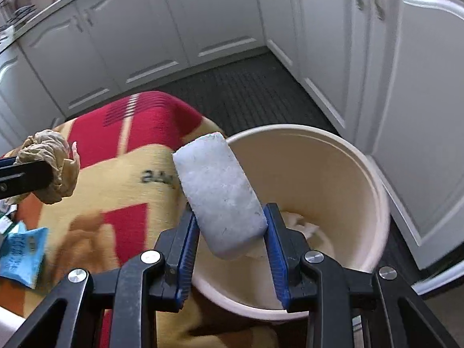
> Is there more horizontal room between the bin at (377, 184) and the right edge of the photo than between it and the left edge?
no
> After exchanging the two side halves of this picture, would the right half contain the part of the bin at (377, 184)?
no
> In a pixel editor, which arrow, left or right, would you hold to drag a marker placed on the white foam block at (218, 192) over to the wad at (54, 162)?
left
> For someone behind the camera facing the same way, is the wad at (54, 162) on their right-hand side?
no
